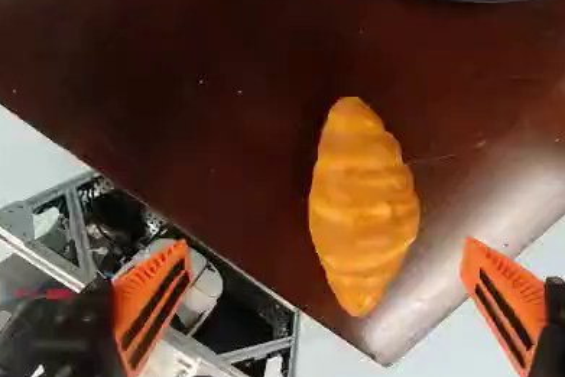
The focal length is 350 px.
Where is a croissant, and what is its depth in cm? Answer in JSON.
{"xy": [361, 195], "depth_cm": 19.3}
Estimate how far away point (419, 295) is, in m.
0.26
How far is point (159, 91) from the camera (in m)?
0.21
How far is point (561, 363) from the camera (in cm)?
10.9
